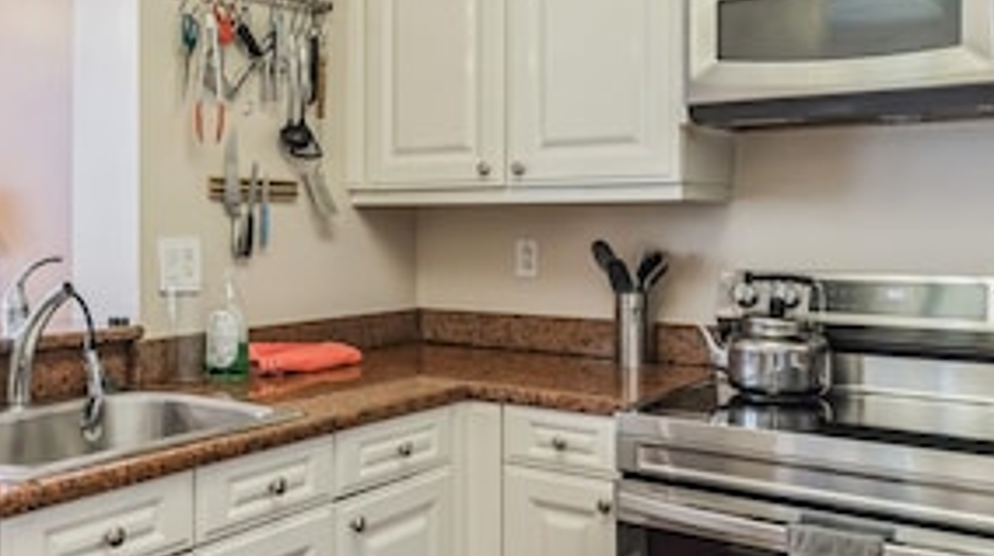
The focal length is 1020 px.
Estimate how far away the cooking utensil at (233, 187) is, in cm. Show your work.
Endpoints: (228, 132), (241, 260)
Real size ≈ 31.0 cm
Apparent size = √((241 - 228)² + (260 - 132)²) = 129 px
Depth = focal length × real size / apparent size = 1020 × 31.0 / 129 = 245.1 cm
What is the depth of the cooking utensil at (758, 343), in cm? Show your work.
Endpoints: (702, 335), (826, 335)
Real size ≈ 25.0 cm
Apparent size = 826 - 702 = 124 px
Depth = focal length × real size / apparent size = 1020 × 25.0 / 124 = 205.6 cm
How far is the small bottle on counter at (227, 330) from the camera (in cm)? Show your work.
Endpoints: (232, 271), (232, 376)
Real size ≈ 24.2 cm
Apparent size = 376 - 271 = 105 px
Depth = focal length × real size / apparent size = 1020 × 24.2 / 105 = 235.1 cm
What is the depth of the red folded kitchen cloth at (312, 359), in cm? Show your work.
Endpoints: (249, 359), (362, 359)
Real size ≈ 26.9 cm
Apparent size = 362 - 249 = 113 px
Depth = focal length × real size / apparent size = 1020 × 26.9 / 113 = 242.8 cm
